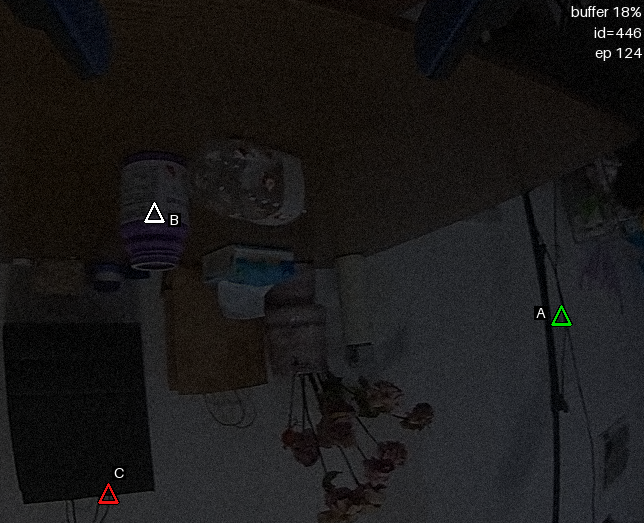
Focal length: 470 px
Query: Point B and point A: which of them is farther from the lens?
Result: Point A
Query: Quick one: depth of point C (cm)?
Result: About 68.3 centimeters
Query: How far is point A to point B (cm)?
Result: About 174.6 centimeters
